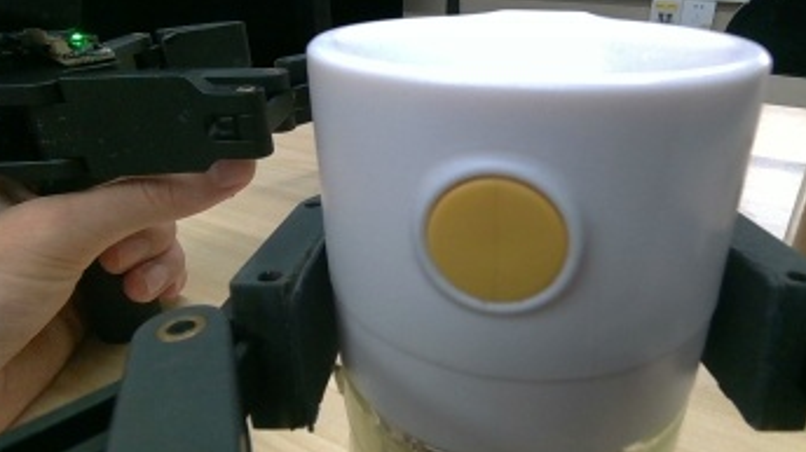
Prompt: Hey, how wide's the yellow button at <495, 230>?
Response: Around 1.6 cm

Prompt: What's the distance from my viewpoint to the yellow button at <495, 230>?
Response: Around 5.6 cm

